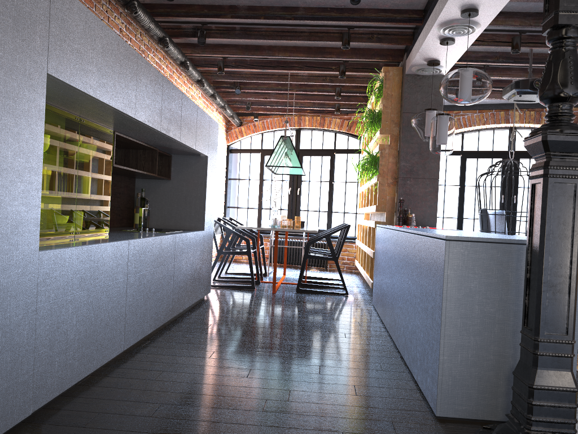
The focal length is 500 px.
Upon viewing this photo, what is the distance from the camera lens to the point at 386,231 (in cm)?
436

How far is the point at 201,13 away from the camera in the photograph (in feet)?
14.6

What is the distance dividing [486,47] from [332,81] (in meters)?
2.10

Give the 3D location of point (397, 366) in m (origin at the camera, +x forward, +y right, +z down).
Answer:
(3.08, 0.67, 0.90)

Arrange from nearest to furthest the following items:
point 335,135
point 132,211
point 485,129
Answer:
point 132,211
point 485,129
point 335,135

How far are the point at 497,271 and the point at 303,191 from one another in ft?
143

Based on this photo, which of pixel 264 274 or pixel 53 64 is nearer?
pixel 53 64

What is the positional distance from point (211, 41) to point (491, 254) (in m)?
4.18

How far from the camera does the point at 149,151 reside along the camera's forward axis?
14.3ft

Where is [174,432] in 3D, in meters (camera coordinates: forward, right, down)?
(2.02, -0.46, 0.85)

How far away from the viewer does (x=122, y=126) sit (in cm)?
330

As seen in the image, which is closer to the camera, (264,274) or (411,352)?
(411,352)

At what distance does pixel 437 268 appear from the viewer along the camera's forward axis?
240 centimetres

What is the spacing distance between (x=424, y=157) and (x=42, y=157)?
157 inches

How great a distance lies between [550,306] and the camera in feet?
6.36

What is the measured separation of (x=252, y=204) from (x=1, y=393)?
4392 centimetres

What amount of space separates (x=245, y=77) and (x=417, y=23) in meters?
2.76

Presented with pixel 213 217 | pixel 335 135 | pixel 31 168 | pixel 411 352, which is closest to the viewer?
pixel 31 168

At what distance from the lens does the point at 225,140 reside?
9.13 meters

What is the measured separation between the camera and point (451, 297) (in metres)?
2.28

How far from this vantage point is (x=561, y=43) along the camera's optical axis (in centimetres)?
196

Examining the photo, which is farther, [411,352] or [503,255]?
[411,352]

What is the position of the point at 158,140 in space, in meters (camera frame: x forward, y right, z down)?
(3.91, -1.02, -0.62)
